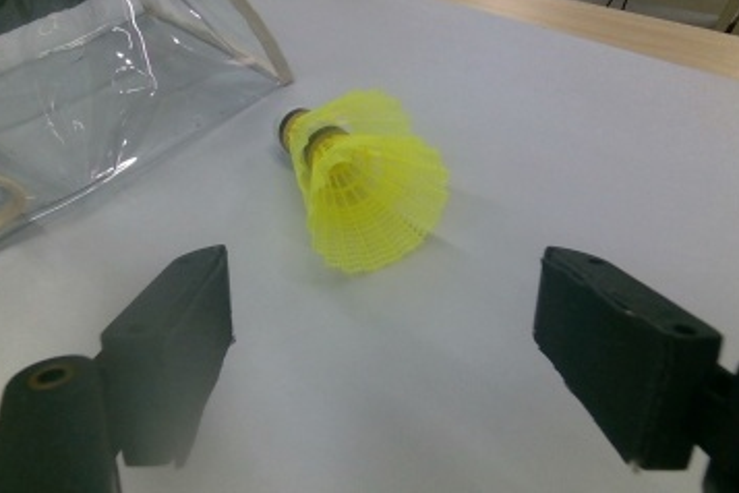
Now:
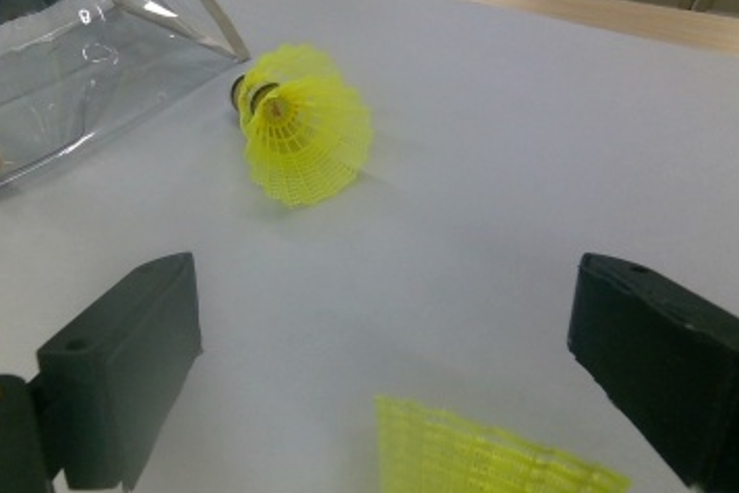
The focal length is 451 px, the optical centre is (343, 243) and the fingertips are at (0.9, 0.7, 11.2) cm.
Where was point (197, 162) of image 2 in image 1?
[241, 207]
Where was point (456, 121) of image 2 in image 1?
[531, 174]
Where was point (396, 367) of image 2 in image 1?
out of view
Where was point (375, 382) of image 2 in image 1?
out of view
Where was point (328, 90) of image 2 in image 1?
[401, 144]
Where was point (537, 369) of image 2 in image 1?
out of view
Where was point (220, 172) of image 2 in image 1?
[267, 221]
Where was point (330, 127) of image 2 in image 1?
[395, 180]
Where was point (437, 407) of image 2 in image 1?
out of view
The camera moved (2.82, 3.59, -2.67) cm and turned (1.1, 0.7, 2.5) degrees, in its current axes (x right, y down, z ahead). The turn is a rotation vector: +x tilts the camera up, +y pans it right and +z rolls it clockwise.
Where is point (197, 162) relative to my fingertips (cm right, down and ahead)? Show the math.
Match in image 1: (241, 207)
Lens distortion: small
With the camera's turn undone = (241, 207) rotated by (-1.1, -0.7, -2.5) degrees = (234, 220)
Shift in y = 220 - 162 = 58 px
Pixels from centre = 220 - 243 = -23 px
Depth = (focal length * move down - pixels from centre * move ahead) / shift = (451 * 3.59 - (-23) * (-2.67)) / 58 = (1619.09 - 61.41) / 58 = 1557.68 / 58 = 26.9 cm
Right of the camera = (x - centre x) * depth / focal length = (197 - 343) * 26.9 / 451 = -8.7 cm
Down from the camera = (y - centre y) * depth / focal length = (162 - 243) * 26.9 / 451 = -4.8 cm
From the fingertips = (right, down, depth) - fingertips = (-8.7, -4.8, 26.9) - (0.9, 0.7, 11.2) = (-9.6, -5.5, 15.7) cm
Between the fingers? no
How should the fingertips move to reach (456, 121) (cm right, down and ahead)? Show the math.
Match in image 1: (531, 174)
Lens distortion: small
With the camera's turn undone = (531, 174) rotated by (-1.1, -0.7, -2.5) degrees = (521, 175)
Shift in x = 521 - 456 = 65 px
Pixels from centre = 521 - 343 = 178 px
Depth = (focal length * move right - pixels from centre * move ahead) / shift = (451 * 2.82 - 178 * (-2.67)) / 65 = (1271.82 - (-475.26)) / 65 = 1747.08 / 65 = 26.9 cm
Right of the camera = (x - centre x) * depth / focal length = (456 - 343) * 26.9 / 451 = 6.7 cm
Down from the camera = (y - centre y) * depth / focal length = (121 - 243) * 26.9 / 451 = -7.3 cm
From the fingertips = (right, down, depth) - fingertips = (6.7, -7.3, 26.9) - (0.9, 0.7, 11.2) = (5.8, -8.0, 15.7) cm
Between the fingers? no
